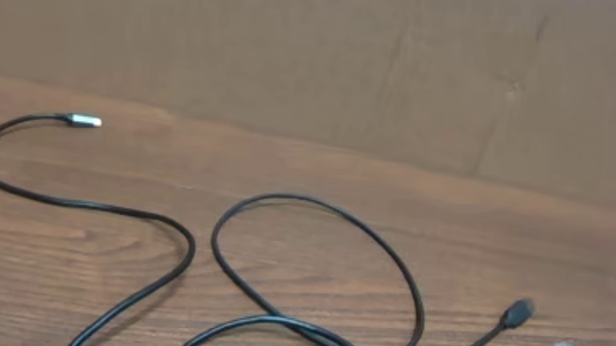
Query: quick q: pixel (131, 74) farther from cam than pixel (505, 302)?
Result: Yes.
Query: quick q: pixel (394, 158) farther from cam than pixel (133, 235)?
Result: Yes.
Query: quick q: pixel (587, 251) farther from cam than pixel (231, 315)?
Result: Yes.
